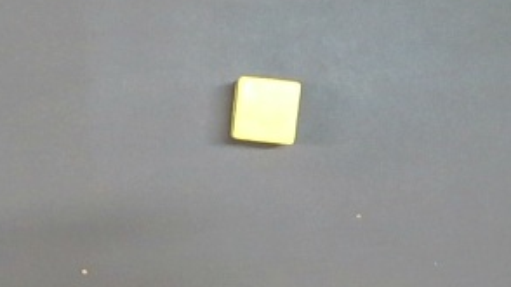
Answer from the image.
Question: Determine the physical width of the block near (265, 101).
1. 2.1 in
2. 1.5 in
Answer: 1

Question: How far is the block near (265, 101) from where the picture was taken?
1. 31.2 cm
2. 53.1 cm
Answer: 2

